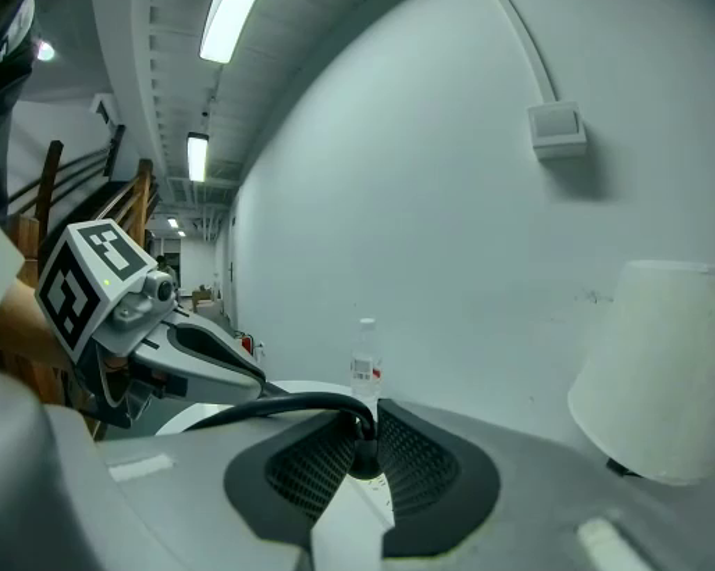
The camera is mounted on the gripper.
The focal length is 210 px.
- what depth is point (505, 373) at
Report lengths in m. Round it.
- It's roughly 0.30 meters from the lens.
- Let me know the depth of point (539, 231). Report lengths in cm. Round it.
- Around 26 centimeters.
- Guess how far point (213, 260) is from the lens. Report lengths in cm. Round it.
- I'd estimate 489 centimeters.
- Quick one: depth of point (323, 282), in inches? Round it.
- 31 inches from the camera.
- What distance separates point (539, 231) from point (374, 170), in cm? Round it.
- Looks like 45 centimeters.
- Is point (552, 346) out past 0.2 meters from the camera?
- yes
